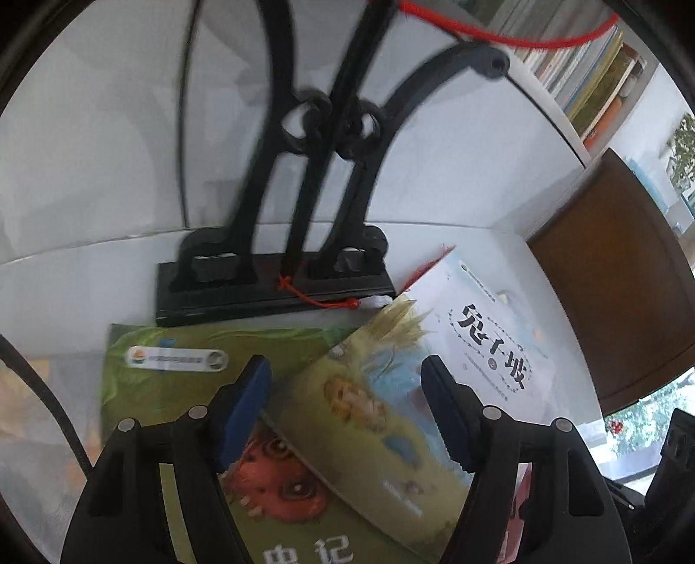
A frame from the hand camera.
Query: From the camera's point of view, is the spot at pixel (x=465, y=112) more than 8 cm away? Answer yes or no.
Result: yes
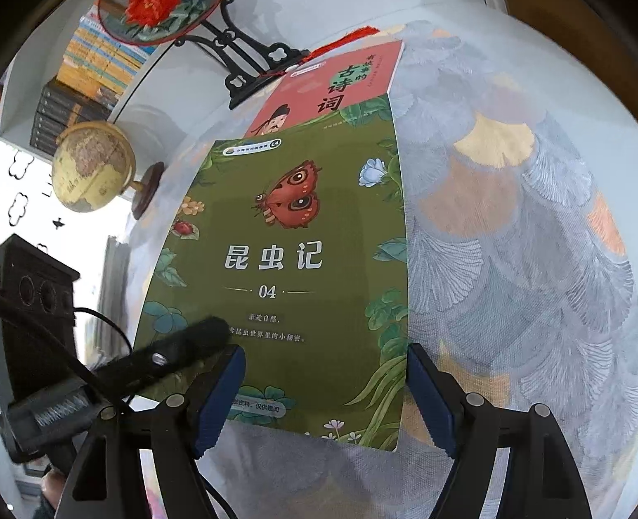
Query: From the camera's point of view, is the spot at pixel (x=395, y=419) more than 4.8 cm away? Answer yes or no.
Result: yes
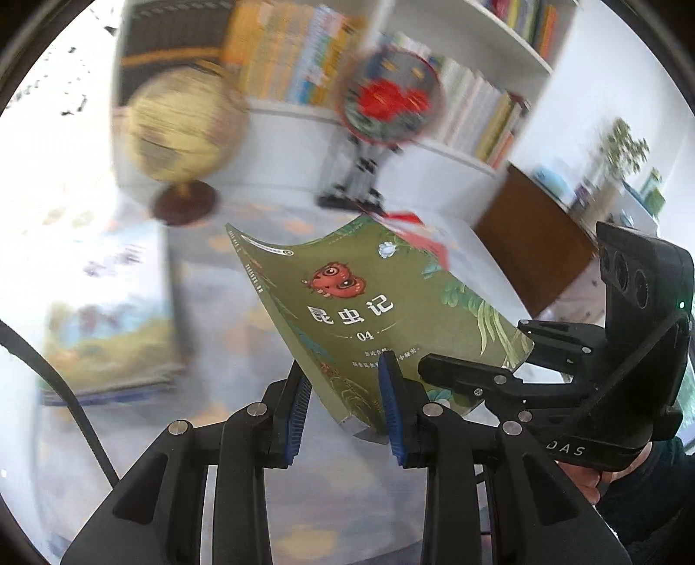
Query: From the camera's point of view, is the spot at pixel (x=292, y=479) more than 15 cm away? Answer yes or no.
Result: yes
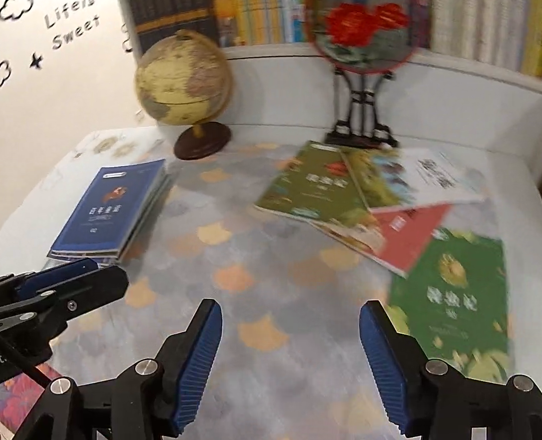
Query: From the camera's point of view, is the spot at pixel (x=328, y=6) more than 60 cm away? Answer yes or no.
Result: no
